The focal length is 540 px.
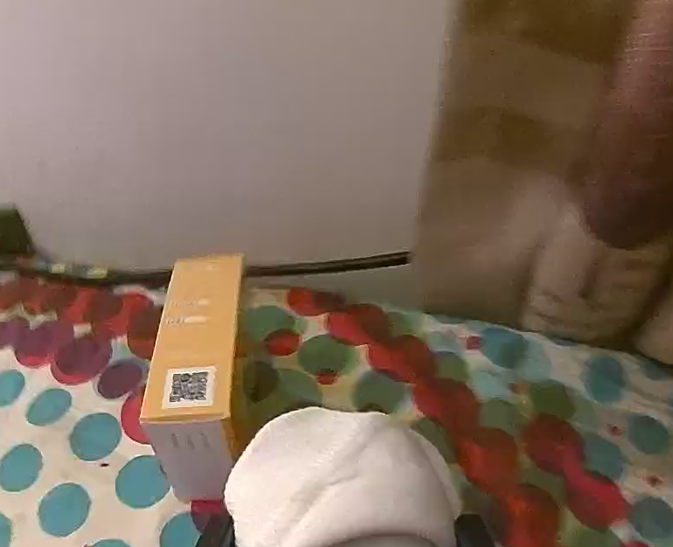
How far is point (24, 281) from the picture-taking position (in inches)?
11.75

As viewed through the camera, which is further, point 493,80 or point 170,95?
point 170,95

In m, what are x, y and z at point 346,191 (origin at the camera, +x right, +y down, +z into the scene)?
(0.005, -0.039, 0.256)

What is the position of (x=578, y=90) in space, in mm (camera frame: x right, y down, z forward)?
(92, -76, 188)

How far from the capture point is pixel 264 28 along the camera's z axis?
220mm

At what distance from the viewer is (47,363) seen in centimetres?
24.3

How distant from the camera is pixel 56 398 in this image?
0.225m

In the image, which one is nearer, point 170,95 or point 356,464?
point 356,464

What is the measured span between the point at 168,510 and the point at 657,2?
24.4 centimetres

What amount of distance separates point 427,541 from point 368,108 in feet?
0.612

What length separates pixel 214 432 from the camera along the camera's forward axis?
0.161 metres

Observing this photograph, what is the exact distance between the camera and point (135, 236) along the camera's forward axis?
0.304m

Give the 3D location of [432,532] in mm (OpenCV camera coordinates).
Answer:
(19, 49, 93)

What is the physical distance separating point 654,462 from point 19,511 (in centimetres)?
27.2

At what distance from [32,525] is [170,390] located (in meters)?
0.090

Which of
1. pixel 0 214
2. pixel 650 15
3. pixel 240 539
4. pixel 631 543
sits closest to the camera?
pixel 240 539

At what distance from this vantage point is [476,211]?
0.746 ft

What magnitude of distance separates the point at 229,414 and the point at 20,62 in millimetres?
241

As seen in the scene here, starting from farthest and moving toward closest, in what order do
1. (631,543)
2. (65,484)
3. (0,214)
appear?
(0,214) > (65,484) > (631,543)

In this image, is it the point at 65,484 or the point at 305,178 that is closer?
the point at 65,484

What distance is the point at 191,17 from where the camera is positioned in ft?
0.732

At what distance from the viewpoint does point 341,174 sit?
9.93 inches

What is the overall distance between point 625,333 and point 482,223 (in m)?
0.089
